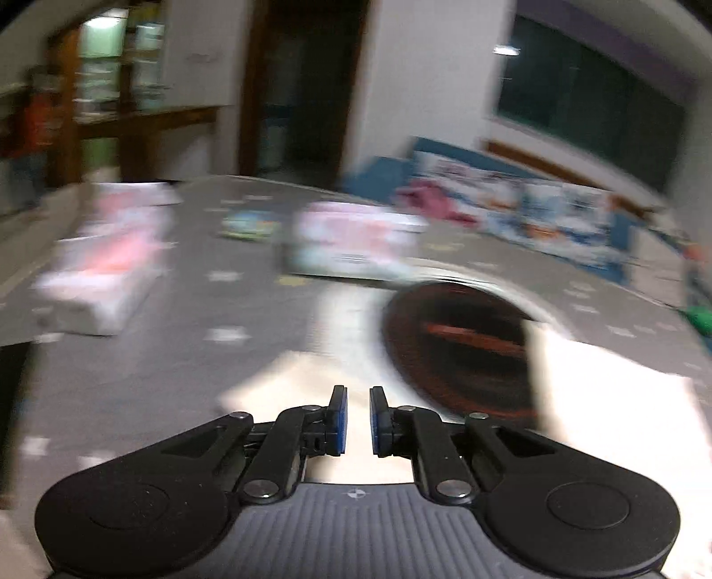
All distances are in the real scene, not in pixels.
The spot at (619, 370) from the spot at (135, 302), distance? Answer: 541 millimetres
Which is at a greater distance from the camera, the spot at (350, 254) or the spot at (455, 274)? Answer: the spot at (455, 274)
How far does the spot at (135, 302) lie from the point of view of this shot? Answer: 276 millimetres
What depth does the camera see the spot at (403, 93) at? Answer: 1637 millimetres
